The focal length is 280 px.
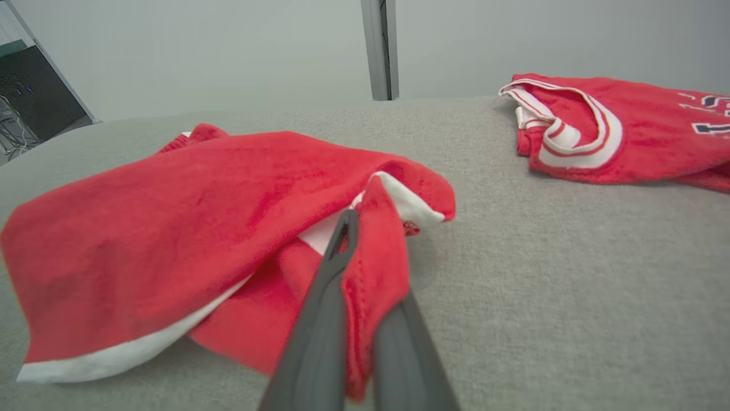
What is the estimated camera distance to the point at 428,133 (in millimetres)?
271

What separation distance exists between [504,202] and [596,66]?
21.02 inches

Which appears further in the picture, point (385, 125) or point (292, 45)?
point (292, 45)

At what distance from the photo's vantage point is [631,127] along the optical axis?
20.5 centimetres

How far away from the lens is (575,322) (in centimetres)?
12.9

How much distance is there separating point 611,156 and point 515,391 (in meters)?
0.175

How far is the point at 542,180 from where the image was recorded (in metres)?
0.201

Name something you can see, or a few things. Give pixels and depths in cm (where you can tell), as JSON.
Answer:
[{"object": "jersey", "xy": [616, 125], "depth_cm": 20.5}, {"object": "garment", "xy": [199, 212]}]

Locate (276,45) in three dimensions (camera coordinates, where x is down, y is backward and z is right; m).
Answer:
(-0.349, -0.620, -0.193)

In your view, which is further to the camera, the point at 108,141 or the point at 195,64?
the point at 195,64

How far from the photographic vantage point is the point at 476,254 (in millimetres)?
162

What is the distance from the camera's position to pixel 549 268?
0.150 m

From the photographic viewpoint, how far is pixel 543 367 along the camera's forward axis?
11.8 cm

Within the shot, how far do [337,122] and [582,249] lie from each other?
25.3cm

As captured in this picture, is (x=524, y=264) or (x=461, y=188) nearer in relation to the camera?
(x=524, y=264)

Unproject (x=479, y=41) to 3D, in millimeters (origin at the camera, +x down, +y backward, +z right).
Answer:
(-307, -529, 226)

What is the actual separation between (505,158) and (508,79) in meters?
0.435

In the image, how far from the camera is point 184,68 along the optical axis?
70.8 cm
